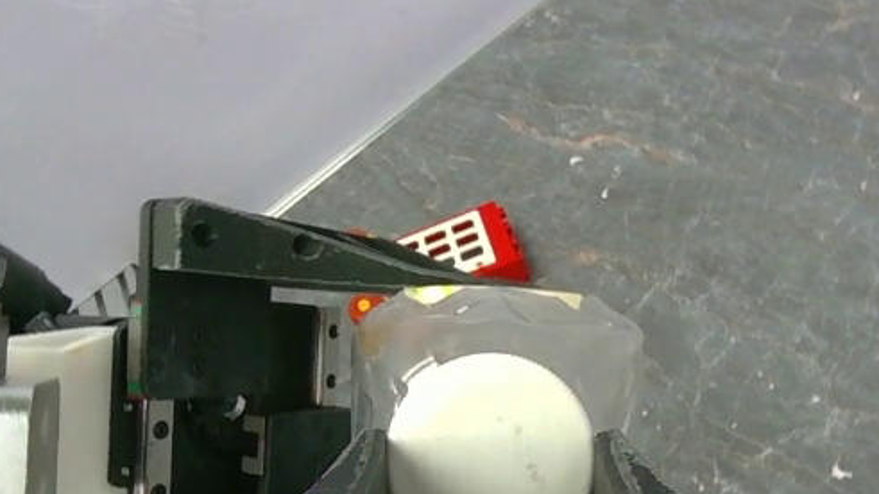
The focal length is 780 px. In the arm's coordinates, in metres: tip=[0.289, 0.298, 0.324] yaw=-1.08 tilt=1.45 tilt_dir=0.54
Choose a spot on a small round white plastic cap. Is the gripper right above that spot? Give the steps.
Small round white plastic cap: at (489, 434)
Spot straight below the gripper: (496, 443)
Offset right in the picture ≈ 0.005 m
Offset up in the picture ≈ -0.005 m
Picture right, in the arm's axes = (cos(yaw), sin(yaw)) = (cos(-1.08), sin(-1.08)) = (0.471, -0.882)
Picture up, in the arm's axes = (-sin(yaw), cos(yaw)) = (0.882, 0.471)
Move = offset right · picture right + offset up · picture up = 0.005 · (0.471, -0.882) + (-0.005) · (0.882, 0.471) = (-0.002, -0.007) m
Goal = tip + move = (0.289, 0.298) + (-0.002, -0.007) = (0.287, 0.291) m
Distance to move = √((-0.002)² + (-0.007)²) = 0.007 m
Lined up (within 0.02 m)? 0.007 < 0.02, so yes
